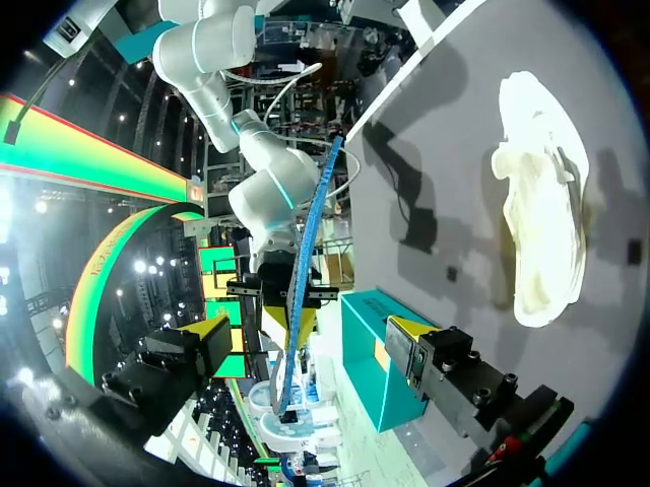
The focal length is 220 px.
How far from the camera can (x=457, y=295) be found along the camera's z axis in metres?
0.348

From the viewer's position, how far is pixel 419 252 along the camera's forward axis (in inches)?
18.74

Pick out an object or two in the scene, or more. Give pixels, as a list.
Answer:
- shoe (542, 214)
- insole (309, 239)

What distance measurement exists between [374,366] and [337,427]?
6261 mm

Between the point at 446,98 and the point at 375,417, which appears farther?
the point at 375,417

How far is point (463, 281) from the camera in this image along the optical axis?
0.332 metres

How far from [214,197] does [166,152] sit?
3761 millimetres

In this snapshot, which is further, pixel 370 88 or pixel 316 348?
pixel 316 348

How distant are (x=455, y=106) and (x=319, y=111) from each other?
9.063 ft

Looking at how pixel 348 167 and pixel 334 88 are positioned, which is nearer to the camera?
pixel 348 167

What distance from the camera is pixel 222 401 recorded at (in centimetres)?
508.8

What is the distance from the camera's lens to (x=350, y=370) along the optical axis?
687 mm

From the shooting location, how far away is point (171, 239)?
188.29 inches

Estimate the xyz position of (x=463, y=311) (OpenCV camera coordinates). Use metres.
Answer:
(0.278, 0.132, 0.327)

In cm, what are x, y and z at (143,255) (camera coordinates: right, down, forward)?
(-402.1, 28.1, 375.1)

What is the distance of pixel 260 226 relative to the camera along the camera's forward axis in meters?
0.377

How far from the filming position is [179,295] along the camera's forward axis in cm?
499.4

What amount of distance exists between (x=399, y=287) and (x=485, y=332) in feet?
1.066
